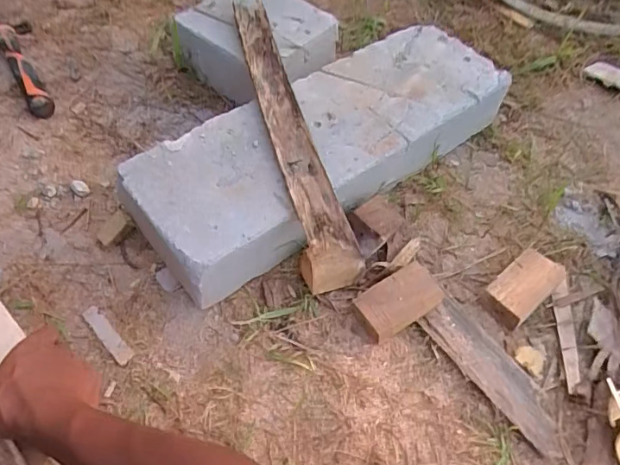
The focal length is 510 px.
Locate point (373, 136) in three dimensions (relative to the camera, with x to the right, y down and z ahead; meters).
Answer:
(0.088, -0.133, 0.701)

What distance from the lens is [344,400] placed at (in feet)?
1.944

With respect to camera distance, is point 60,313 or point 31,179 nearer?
point 60,313

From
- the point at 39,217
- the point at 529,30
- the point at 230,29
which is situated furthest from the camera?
the point at 529,30

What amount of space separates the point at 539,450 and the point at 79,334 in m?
0.558

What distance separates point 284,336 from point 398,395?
155mm

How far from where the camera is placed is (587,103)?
901 mm

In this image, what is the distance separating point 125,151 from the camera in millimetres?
787

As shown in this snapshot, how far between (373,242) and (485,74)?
343mm

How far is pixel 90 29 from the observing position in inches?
38.39

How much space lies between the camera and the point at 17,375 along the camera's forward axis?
1.332 ft

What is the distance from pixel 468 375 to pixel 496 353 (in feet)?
0.160

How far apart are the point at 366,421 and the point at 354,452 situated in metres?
0.037

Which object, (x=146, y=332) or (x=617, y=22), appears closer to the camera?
(x=146, y=332)

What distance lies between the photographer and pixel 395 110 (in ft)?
2.417

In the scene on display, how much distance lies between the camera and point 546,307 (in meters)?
0.664

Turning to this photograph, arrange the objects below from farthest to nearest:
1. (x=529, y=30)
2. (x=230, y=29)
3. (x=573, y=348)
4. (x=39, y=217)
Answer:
(x=529, y=30), (x=230, y=29), (x=39, y=217), (x=573, y=348)

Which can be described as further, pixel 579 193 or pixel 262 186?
pixel 579 193

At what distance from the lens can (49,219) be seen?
2.366 ft

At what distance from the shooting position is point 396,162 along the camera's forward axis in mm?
720

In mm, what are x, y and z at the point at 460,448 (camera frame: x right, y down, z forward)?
(168, 240, 565)

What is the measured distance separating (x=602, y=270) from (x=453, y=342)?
24.6 centimetres

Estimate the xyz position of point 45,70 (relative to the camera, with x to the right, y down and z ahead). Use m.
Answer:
(-0.466, -0.285, 0.893)
